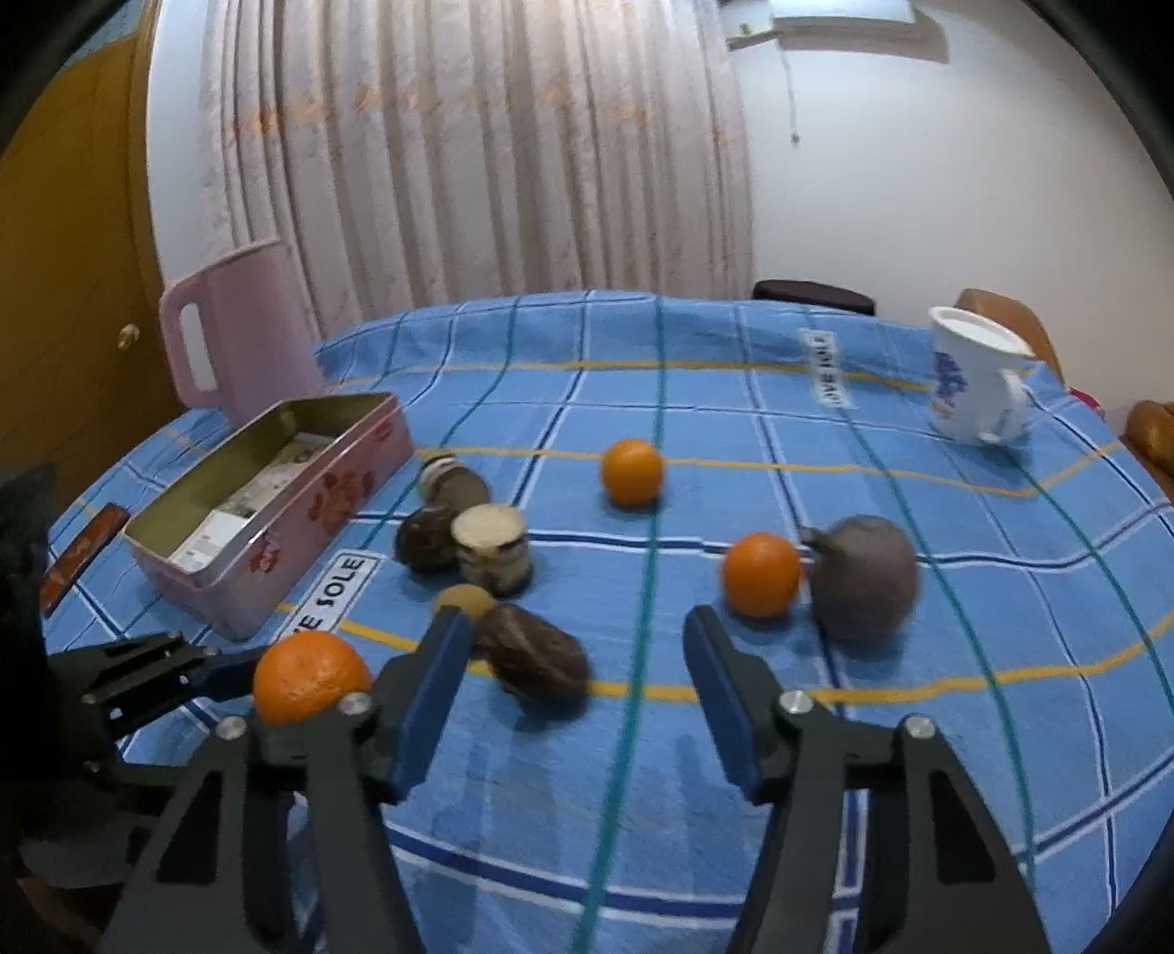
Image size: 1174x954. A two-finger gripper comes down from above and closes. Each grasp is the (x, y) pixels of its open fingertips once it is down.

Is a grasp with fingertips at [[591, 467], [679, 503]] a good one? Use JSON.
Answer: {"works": true}

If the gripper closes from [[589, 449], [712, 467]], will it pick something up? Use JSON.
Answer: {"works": false, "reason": "misses"}

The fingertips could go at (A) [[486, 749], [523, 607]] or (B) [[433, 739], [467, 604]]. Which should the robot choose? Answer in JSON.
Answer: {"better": "A", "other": "misses"}

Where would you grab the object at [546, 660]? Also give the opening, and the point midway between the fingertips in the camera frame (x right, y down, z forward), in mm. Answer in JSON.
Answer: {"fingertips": [[464, 691], [616, 652]], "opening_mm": 56, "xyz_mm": [-11, 60, 150]}

